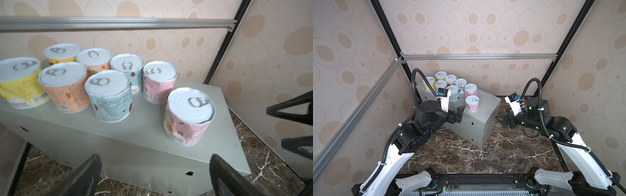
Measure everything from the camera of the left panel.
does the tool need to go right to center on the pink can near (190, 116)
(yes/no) Yes.
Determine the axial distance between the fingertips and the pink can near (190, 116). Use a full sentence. Measured along the approach axis, the fingertips are short of the pink can near (190, 116) by 2.6 inches.
